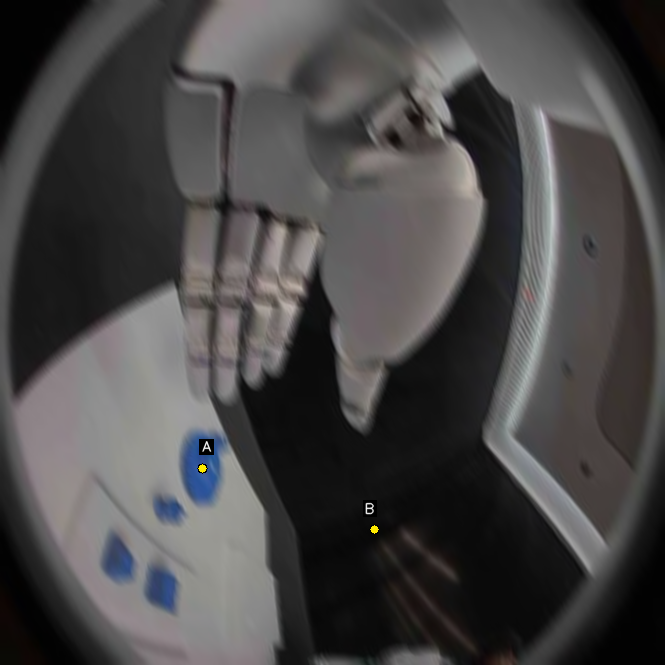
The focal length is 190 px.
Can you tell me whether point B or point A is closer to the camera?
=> point A
